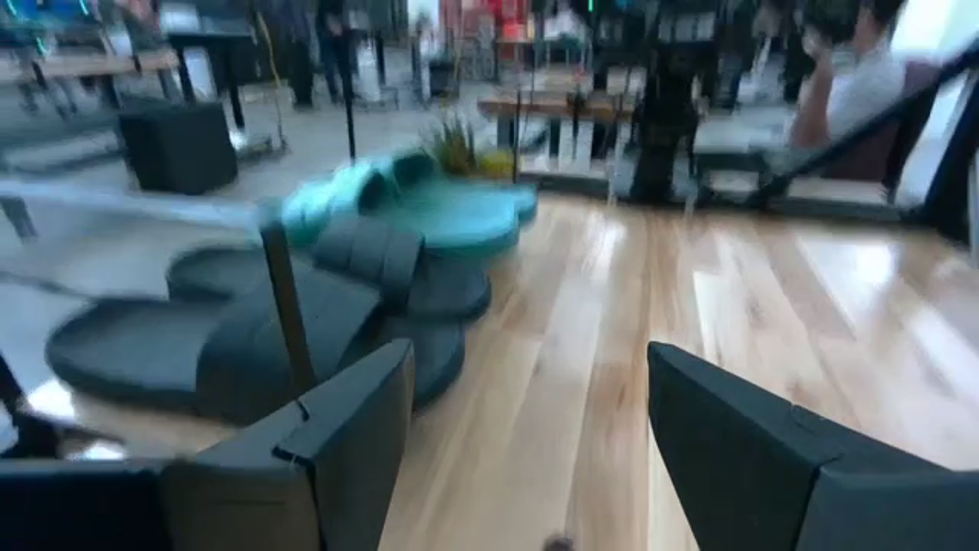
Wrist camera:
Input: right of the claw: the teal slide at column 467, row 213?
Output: no
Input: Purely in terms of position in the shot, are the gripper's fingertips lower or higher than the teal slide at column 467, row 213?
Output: lower
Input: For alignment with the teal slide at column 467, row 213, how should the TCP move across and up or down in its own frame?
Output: 3.7 centimetres to the left; 4.8 centimetres down
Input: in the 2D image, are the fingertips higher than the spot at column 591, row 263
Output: no
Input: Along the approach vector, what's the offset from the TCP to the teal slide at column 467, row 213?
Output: approx. 37.9 centimetres
